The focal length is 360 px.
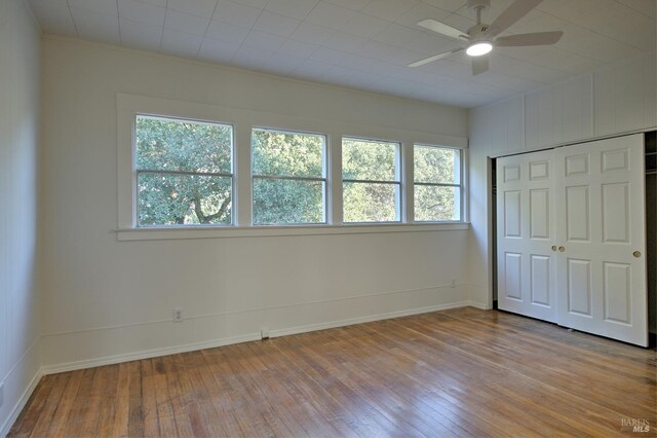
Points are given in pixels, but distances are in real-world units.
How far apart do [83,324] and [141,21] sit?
2597 millimetres

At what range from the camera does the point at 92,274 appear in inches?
127

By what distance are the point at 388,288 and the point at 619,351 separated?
2410 mm

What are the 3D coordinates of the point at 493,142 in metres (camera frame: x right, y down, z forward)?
(2.30, -1.07, 5.05)

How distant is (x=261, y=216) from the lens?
3990 millimetres

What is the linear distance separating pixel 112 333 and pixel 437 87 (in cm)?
439

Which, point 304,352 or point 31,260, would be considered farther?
point 304,352

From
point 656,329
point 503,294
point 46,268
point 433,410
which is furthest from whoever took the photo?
point 503,294

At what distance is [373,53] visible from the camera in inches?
137

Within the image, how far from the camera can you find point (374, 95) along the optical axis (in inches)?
183

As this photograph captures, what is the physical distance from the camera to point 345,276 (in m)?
4.44

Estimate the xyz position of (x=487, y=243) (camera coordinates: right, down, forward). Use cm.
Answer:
(226, 34, 516)

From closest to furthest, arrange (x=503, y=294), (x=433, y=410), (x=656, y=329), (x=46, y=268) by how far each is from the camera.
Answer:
(x=433, y=410) < (x=46, y=268) < (x=656, y=329) < (x=503, y=294)

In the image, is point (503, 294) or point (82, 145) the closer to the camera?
point (82, 145)

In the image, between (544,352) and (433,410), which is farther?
(544,352)

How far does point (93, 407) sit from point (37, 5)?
290 centimetres

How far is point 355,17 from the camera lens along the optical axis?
2.85 metres

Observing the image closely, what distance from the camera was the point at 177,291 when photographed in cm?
355

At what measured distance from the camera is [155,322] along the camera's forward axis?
3.45 meters

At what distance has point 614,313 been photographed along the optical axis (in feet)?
12.5

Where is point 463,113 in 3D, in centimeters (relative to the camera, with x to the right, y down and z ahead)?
(201, -157, 539)

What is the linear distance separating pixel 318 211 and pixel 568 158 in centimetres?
296

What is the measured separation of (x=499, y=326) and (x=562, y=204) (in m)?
1.62
